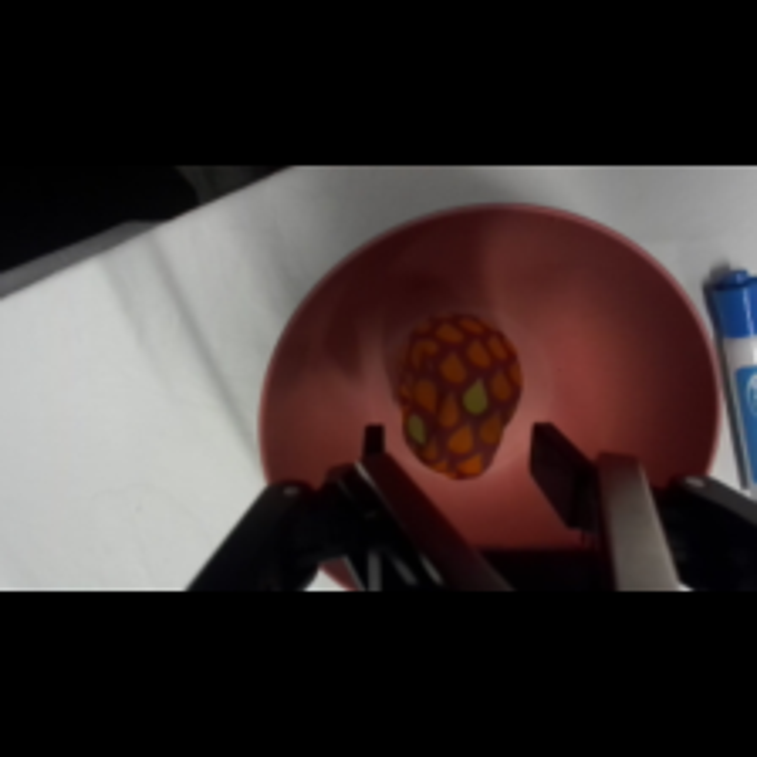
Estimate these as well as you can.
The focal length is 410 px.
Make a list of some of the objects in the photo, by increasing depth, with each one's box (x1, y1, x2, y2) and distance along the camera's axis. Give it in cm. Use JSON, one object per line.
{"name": "orange patterned toy fruit", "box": [399, 314, 524, 480], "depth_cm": 15.0}
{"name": "red bowl", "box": [260, 206, 720, 551], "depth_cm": 17.5}

